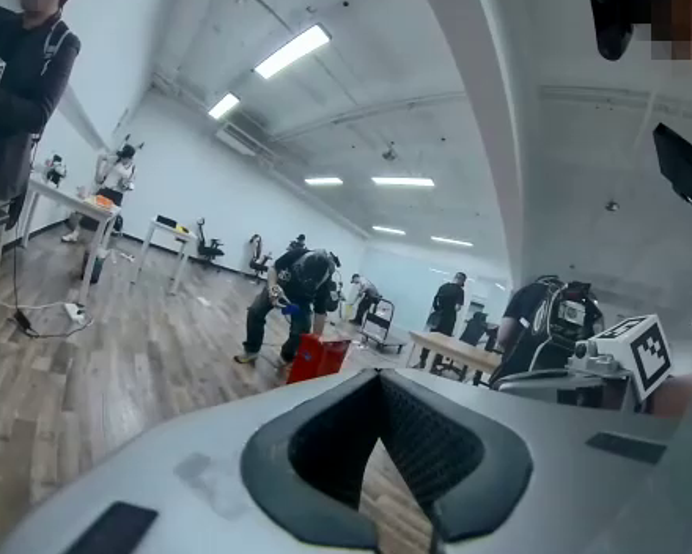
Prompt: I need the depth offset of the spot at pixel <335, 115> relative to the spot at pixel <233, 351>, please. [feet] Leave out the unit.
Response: 4.7

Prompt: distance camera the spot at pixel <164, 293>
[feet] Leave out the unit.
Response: 8.6

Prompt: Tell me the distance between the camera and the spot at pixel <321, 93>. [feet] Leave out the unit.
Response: 10.0

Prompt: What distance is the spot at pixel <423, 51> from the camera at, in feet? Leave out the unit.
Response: 5.9

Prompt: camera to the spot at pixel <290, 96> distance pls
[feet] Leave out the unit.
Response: 10.9

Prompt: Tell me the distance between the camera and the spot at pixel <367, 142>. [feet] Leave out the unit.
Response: 13.5

